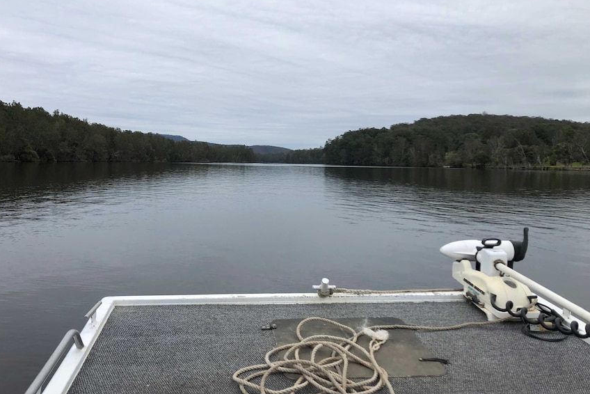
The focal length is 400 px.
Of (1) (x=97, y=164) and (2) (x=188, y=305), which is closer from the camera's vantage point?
(2) (x=188, y=305)

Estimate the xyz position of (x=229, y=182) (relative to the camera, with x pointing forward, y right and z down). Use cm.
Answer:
(4144, -667, -153)

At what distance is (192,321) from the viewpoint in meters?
3.85

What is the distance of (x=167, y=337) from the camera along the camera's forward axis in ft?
11.5

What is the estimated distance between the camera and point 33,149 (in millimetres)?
76061

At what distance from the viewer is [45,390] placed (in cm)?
263

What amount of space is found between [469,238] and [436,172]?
205 feet

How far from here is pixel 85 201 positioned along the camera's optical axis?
2065 centimetres

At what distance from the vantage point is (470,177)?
180 ft

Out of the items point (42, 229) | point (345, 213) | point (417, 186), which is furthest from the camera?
point (417, 186)

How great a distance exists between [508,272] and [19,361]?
5894 millimetres

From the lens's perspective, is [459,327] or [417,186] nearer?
[459,327]

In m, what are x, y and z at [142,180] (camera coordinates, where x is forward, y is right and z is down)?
(37.85, -14.31, -1.53)

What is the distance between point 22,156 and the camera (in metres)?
72.4

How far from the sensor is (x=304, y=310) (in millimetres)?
4187

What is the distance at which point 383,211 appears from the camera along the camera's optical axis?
19.9 meters

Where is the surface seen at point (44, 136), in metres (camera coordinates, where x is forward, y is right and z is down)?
(76.56, -47.60, -11.42)

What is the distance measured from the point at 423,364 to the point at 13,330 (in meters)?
5.83

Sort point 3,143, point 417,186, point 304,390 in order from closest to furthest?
point 304,390, point 417,186, point 3,143

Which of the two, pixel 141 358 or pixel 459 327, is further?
pixel 459 327

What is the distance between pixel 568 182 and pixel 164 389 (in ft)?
173

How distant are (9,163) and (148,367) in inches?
3015

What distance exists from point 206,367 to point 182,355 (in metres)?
0.28
